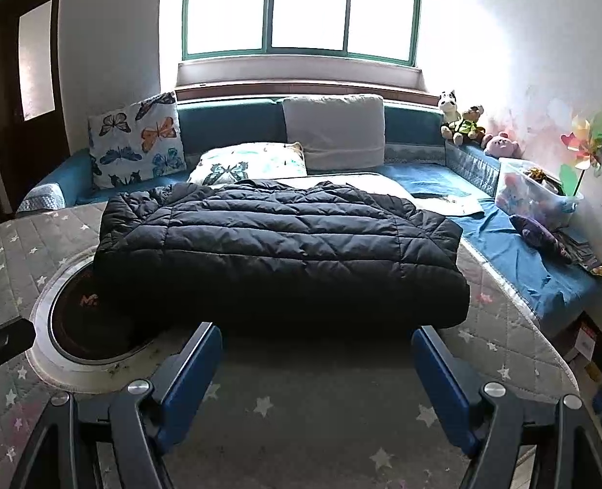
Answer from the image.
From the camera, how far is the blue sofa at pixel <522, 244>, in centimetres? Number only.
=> 89
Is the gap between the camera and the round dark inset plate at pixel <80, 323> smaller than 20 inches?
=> yes
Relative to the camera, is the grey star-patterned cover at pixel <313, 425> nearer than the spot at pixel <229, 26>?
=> yes
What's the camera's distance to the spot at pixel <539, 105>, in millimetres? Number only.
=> 1029
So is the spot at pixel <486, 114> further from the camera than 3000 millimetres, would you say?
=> no
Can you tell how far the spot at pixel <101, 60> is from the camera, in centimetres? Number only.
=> 128
